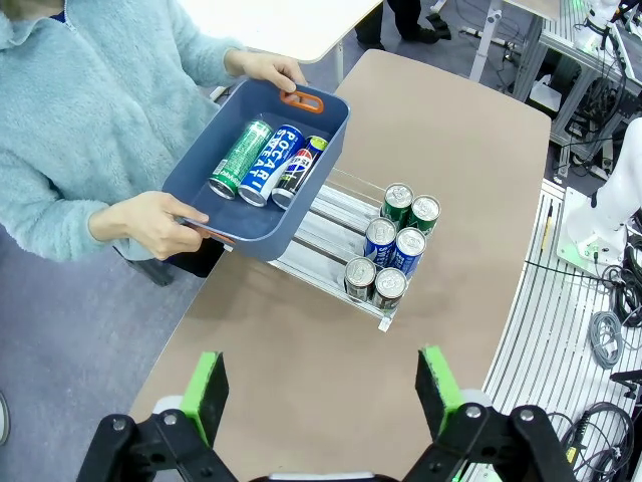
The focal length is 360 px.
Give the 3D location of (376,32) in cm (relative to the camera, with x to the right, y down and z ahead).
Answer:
(37.3, -143.8, 215.1)

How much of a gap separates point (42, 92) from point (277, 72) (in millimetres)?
391

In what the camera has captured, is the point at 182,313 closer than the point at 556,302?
No

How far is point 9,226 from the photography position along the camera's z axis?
0.43 meters

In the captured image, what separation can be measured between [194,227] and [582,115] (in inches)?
85.24

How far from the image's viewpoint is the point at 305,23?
1.09 meters

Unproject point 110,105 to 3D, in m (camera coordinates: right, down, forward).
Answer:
(-0.342, -0.224, 0.487)

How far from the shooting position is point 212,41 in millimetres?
625

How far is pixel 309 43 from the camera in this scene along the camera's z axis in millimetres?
1036

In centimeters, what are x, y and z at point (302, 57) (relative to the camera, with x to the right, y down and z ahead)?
(-5.9, -57.3, 101.0)

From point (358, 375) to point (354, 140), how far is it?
536 mm

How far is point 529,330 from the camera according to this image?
768 mm

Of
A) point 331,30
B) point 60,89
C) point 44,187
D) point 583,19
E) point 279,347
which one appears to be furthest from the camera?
point 583,19

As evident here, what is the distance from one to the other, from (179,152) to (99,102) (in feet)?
0.67

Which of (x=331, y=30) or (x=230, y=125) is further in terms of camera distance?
(x=331, y=30)

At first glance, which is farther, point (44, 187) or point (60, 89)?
point (44, 187)

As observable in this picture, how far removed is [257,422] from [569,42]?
195.2 centimetres

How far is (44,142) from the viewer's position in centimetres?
41.7

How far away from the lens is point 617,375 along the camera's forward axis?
62.5 centimetres

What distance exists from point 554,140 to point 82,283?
2837 mm

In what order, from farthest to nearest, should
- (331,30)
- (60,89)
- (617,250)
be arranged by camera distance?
(331,30)
(617,250)
(60,89)

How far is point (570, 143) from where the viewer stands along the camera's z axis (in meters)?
1.69

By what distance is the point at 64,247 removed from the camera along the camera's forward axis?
0.46m
